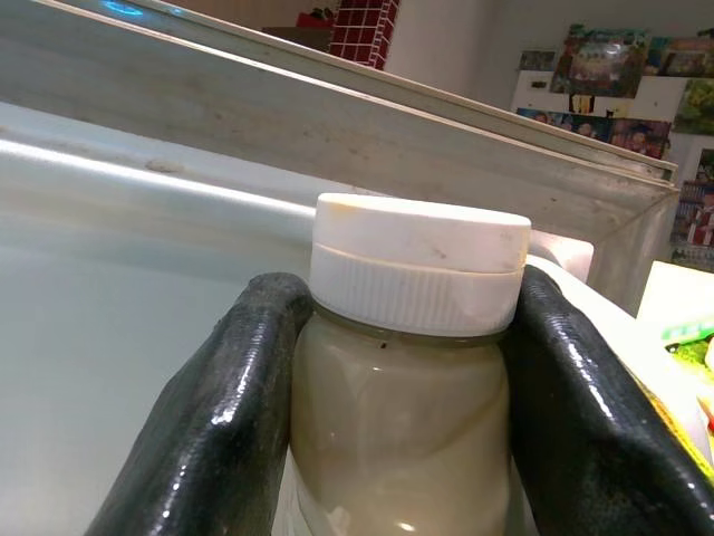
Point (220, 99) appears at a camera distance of 5.9 inches.
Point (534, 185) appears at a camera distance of 7.5 inches.
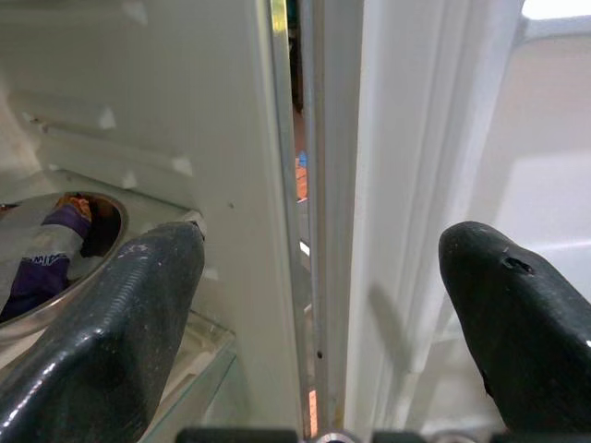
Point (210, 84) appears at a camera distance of 10.3 inches.
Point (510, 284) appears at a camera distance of 2.8 inches.
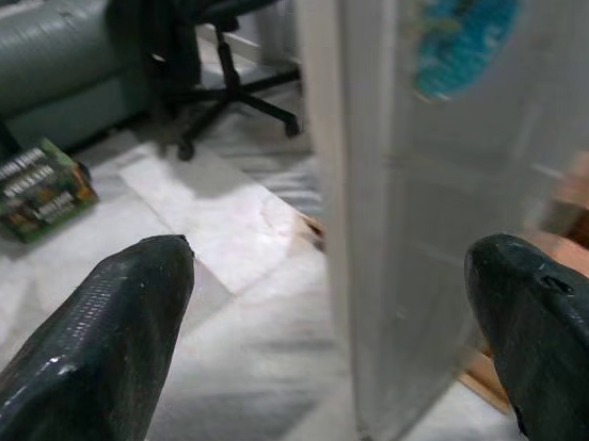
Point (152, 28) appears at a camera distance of 42.2 inches.
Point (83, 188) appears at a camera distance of 49.8 inches.
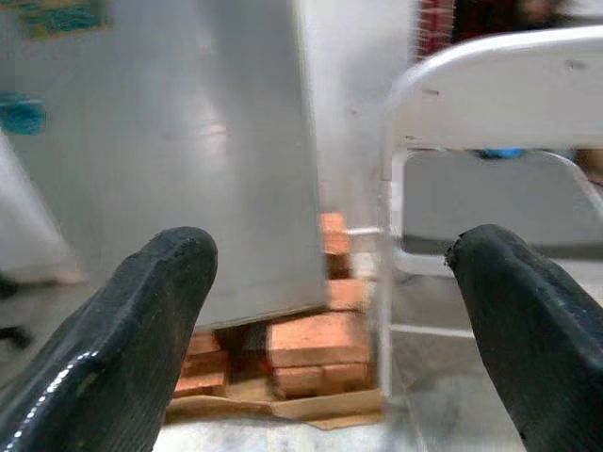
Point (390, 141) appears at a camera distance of 21.6 inches.
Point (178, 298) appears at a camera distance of 3.1 inches.
